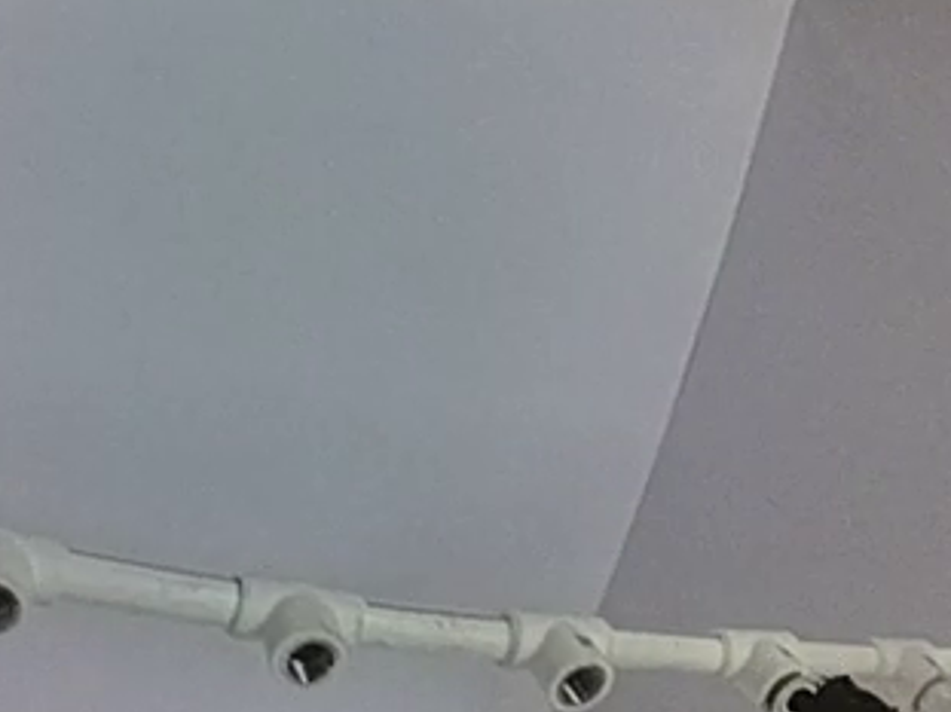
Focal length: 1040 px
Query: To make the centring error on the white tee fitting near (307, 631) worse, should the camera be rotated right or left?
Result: Right.
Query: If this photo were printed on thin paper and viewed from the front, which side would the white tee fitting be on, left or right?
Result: Left.
